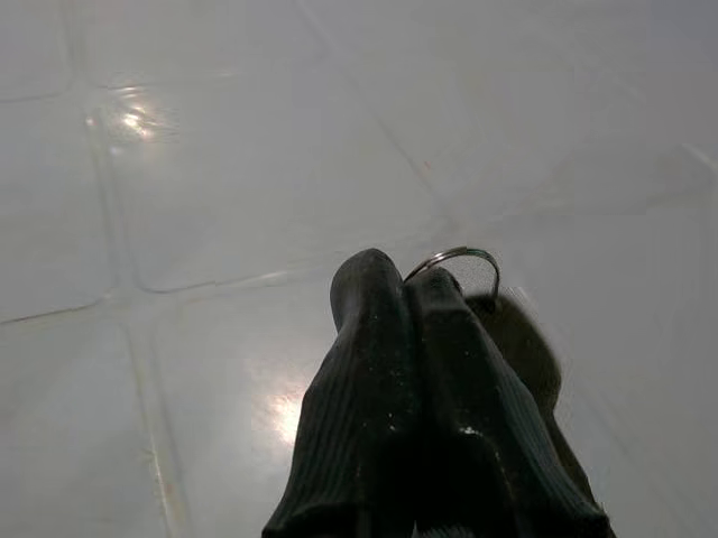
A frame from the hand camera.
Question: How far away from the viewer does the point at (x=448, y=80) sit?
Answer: 20.9 cm

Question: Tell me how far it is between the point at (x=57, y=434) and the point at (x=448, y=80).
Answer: 19.7 cm

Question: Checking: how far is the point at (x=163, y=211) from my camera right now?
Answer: 14.7 cm

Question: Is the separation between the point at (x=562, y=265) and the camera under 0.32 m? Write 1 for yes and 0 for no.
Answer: 1

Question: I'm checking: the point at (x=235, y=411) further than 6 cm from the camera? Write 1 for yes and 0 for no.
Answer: 1

